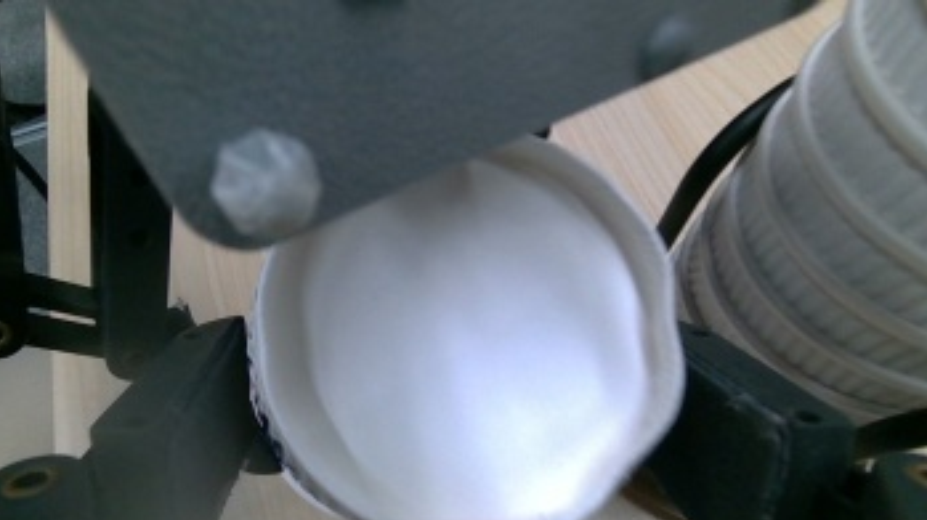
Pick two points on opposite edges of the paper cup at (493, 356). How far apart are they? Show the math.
Physical size ~ 5.5 cm
Edges: (282, 450), (671, 278)
Size in the image = sqrt((671 - 282)**2 + (450 - 278)**2) = 425 px
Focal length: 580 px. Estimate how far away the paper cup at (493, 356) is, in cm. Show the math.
Depth = focal length * physical size / size in the image = 580 * 5.5 / 425 = 7.5 cm
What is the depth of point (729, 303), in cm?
14.0
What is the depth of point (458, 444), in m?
0.07
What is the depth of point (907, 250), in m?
0.09
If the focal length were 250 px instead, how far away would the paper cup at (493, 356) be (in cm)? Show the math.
Depth = focal length * physical size / size in the image = 250 * 5.5 / 425 = 3.2 cm
